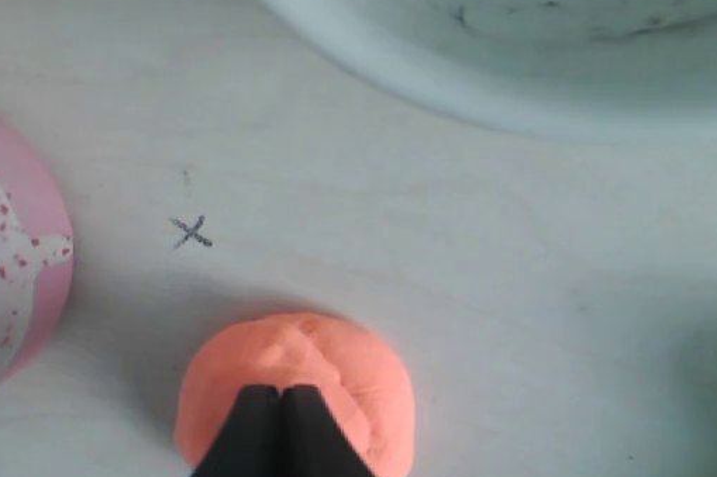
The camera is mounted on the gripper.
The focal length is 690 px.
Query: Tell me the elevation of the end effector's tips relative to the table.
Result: About 2.7 cm.
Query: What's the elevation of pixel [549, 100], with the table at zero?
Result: About 5.1 cm.
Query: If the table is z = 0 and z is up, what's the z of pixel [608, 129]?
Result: About 5.2 cm.
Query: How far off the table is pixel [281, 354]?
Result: About 1.6 cm.
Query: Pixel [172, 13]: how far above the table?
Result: About 0.0 cm.
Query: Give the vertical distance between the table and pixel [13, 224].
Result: About 2.5 cm.
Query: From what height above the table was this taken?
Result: About 13.9 cm.
